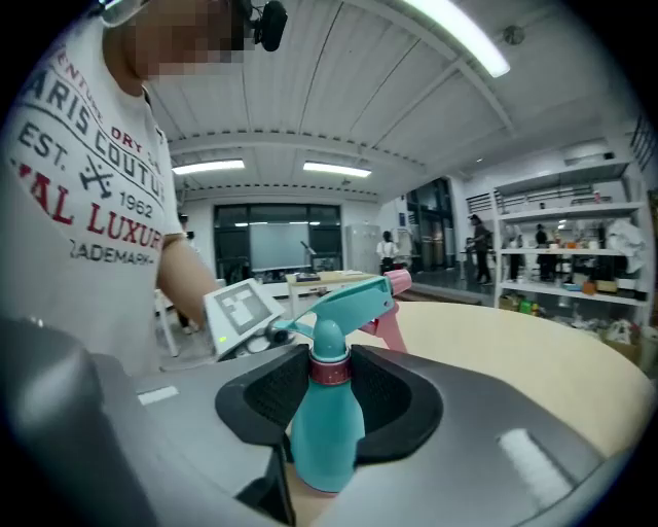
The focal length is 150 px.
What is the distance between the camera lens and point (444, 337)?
0.346m

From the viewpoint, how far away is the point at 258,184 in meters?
3.274

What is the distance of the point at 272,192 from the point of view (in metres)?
3.539

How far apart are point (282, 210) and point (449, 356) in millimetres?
4383

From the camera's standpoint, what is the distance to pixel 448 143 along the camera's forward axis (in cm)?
178.9

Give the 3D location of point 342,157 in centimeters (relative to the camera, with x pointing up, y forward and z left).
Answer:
(204.5, 253.3, -24.2)

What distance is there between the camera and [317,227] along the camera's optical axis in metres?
4.260

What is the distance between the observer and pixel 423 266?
4911 mm

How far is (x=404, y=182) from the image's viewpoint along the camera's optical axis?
3.211 metres

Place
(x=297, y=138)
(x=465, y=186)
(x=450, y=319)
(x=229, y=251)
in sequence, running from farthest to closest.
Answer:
(x=465, y=186) → (x=229, y=251) → (x=297, y=138) → (x=450, y=319)

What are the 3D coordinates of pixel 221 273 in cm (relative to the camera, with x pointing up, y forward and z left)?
(-13.3, 360.2, 283.6)

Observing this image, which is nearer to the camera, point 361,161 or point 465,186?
point 361,161

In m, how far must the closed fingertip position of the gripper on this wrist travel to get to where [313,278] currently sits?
1.404

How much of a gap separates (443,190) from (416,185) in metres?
3.577

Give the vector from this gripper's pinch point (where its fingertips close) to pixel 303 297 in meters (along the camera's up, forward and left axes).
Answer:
(-0.699, 3.743, 0.648)

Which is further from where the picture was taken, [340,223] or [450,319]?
[340,223]

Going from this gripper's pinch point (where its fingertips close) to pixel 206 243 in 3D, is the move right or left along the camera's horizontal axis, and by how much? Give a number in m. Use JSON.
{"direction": "left", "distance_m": 3.011}

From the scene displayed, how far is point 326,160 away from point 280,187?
1.521m

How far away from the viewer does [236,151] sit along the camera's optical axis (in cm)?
201.5

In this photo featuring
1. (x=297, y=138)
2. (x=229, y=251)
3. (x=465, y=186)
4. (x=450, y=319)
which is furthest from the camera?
(x=465, y=186)

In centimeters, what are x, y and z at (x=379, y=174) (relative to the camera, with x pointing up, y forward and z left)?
(210.0, 309.3, -112.1)

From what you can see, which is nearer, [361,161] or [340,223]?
[361,161]

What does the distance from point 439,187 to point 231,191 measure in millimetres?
7163

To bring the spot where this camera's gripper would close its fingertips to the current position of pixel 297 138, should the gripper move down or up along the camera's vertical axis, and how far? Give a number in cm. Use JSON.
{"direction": "up", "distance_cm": 194.4}

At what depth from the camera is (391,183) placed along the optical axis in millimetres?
3504

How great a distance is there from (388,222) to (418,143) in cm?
272.4

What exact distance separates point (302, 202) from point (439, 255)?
203.57 inches
